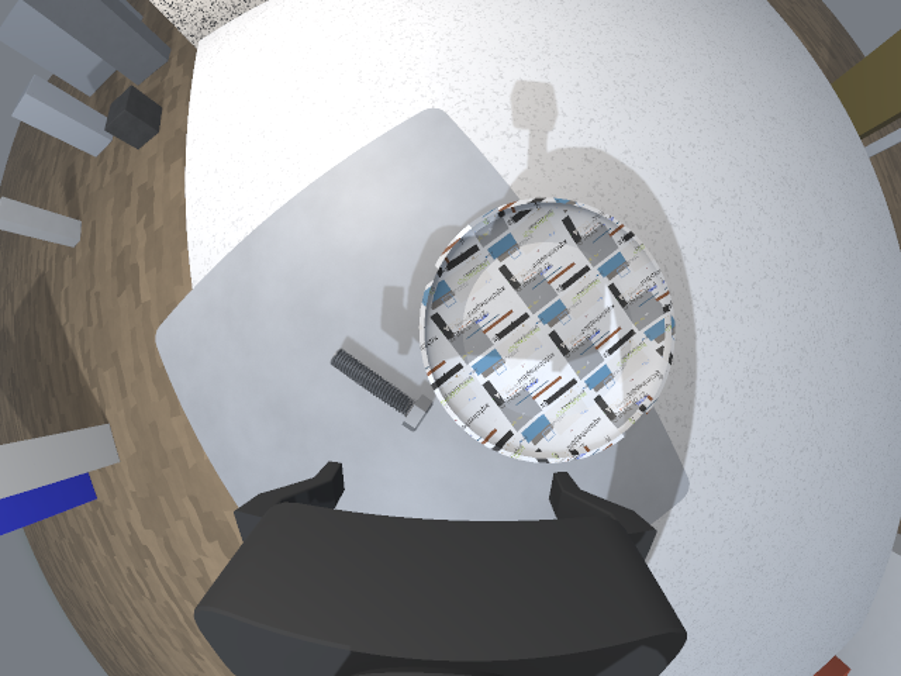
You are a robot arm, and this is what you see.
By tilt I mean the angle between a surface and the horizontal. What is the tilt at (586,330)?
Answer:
0°
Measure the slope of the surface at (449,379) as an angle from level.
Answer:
35°
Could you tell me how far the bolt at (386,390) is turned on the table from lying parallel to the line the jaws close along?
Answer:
31°
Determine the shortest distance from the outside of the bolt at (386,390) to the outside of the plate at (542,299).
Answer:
1.1 cm
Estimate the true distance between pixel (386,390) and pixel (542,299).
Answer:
13.6 cm
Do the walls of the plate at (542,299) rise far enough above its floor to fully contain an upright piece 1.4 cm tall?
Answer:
Yes
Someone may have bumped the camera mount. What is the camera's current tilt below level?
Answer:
86°
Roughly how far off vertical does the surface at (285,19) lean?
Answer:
90°
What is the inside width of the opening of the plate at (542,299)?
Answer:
19.0 cm
